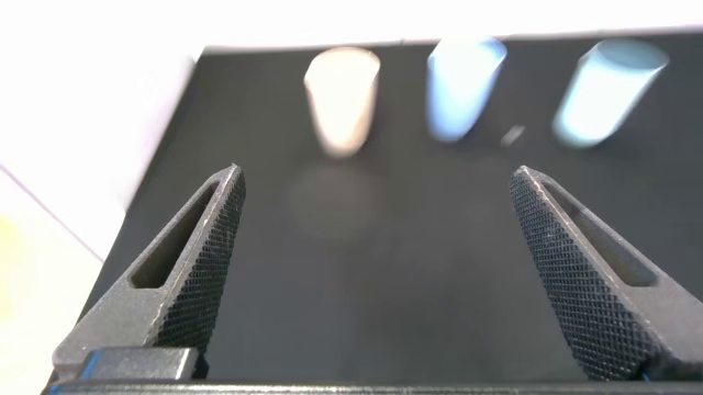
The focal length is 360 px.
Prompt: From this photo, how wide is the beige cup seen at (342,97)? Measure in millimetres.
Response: approx. 79 millimetres

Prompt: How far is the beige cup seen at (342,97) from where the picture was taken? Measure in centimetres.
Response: approx. 38.7 centimetres

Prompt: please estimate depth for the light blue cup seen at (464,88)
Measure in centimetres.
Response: approx. 40.6 centimetres

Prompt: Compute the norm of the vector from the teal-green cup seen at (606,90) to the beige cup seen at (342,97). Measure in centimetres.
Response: approx. 29.7 centimetres

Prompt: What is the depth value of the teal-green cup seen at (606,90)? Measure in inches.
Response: approx. 15.5 inches

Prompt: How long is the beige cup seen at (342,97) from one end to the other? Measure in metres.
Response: approx. 0.131 metres

